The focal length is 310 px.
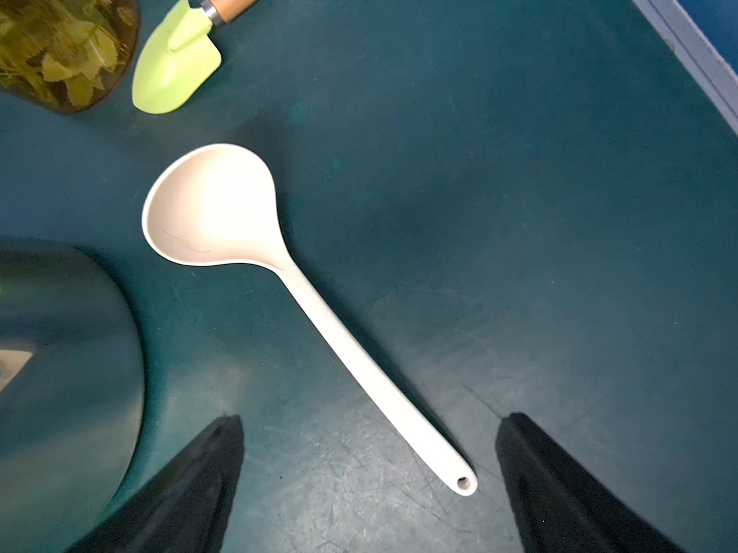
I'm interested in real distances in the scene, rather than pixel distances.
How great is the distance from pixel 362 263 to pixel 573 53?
0.206m

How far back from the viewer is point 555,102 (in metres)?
0.217

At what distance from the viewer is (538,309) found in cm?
21.2

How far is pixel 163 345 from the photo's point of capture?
260 mm

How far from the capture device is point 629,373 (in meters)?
0.200

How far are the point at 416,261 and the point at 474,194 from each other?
62mm

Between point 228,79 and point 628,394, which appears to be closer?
point 628,394

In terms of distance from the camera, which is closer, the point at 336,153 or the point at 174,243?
the point at 174,243

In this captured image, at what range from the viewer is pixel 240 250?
0.230m

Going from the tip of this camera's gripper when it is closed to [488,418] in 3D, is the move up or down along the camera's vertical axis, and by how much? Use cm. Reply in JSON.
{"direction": "down", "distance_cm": 4.2}

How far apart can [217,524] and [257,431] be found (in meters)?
0.169

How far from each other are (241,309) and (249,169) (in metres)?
0.103

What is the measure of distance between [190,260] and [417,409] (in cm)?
18.6

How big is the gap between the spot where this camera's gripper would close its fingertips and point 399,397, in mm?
115

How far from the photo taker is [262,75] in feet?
0.856

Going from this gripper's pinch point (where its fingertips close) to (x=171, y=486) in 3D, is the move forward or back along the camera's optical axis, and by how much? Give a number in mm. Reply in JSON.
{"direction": "back", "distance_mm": 31}

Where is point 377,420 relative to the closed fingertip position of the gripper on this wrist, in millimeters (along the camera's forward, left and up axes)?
(129, -7, -49)

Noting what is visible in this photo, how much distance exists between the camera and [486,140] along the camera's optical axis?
22.4 centimetres

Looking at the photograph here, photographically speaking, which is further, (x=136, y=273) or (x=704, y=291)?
(x=136, y=273)

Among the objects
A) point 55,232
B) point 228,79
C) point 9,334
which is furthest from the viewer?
point 55,232

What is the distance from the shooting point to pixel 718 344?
19.2cm

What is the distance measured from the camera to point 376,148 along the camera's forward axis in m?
0.238

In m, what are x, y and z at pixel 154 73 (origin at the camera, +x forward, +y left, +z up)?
(0.273, 0.197, 0.174)

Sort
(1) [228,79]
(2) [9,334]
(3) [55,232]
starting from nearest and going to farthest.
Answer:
(2) [9,334], (1) [228,79], (3) [55,232]

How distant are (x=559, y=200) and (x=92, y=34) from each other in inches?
16.03

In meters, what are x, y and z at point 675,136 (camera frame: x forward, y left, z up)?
(0.203, -0.201, 0.086)

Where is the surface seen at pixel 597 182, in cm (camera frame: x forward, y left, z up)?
(20.9, -15.4, 5.9)
